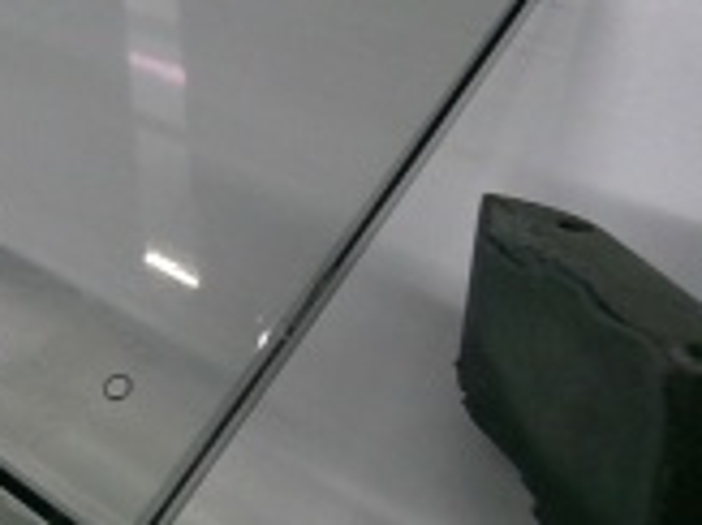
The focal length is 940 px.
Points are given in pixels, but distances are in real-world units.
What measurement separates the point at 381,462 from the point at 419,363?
0.045ft

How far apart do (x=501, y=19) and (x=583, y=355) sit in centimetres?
7.5

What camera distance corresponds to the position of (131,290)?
14.2 cm

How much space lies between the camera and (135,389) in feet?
0.446

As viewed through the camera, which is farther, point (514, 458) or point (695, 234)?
point (695, 234)

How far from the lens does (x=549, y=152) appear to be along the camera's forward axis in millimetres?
134

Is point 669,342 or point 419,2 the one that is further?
point 419,2

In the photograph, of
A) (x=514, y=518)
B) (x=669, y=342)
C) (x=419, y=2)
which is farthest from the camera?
(x=419, y=2)

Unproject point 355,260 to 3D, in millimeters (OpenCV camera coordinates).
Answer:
(0, 0, 136)

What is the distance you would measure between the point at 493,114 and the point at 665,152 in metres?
0.022

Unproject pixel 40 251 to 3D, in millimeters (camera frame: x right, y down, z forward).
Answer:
(-51, -1, 148)

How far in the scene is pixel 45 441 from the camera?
13.6 cm

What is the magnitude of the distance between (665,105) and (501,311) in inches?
2.08

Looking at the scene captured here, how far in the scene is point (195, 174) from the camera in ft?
0.480

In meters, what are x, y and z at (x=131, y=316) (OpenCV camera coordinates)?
(-0.033, 0.008, 0.141)

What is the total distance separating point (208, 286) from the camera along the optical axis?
139 mm

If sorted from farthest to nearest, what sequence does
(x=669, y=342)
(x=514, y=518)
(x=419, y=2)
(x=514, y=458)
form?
(x=419, y=2)
(x=514, y=518)
(x=514, y=458)
(x=669, y=342)

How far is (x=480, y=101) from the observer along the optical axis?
0.456ft

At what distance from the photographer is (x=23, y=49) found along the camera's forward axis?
164 millimetres

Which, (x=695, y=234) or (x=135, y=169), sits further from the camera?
(x=135, y=169)

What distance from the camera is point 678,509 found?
7.4cm

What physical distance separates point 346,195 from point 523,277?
0.174 ft
